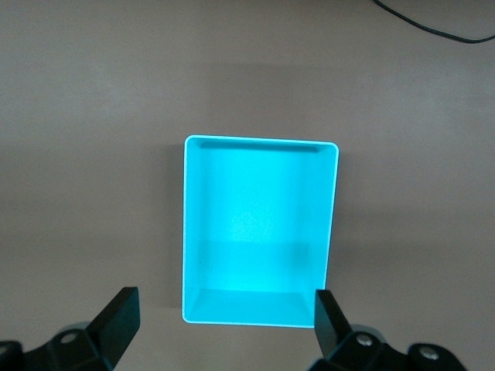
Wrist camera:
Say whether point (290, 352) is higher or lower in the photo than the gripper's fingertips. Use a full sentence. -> In the photo, point (290, 352) appears lower than the gripper's fingertips.
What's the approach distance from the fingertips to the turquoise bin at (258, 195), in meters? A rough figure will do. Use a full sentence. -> The turquoise bin at (258, 195) lies ahead of the gripper tips, along the gripper axis, by 0.38 meters.
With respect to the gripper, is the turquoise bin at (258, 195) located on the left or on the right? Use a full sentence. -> To line up with the turquoise bin at (258, 195), the gripper must shift right.
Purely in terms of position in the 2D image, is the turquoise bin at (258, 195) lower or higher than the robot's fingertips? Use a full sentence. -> The turquoise bin at (258, 195) is higher in the 2D image.
